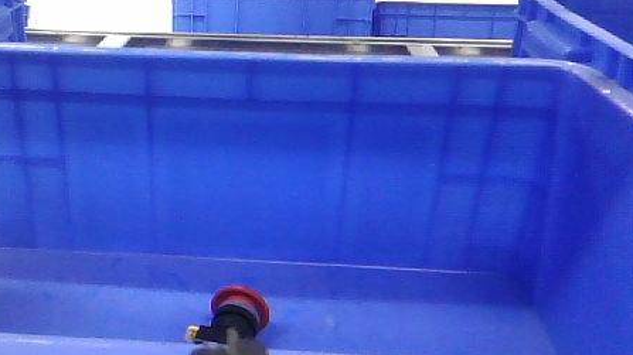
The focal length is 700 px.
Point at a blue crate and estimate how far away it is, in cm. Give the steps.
Pixel: (211, 3)
Opposite edges: (172, 2), (373, 8)
Apparent size = √((373 - 172)² + (8 - 2)²) = 201 px
True size ≈ 42.4 cm
Depth = focal length · true size / apparent size = 700 · 42.4 / 201 = 147.7 cm
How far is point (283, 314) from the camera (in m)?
0.475
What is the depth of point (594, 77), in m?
0.429
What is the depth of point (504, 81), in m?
0.456
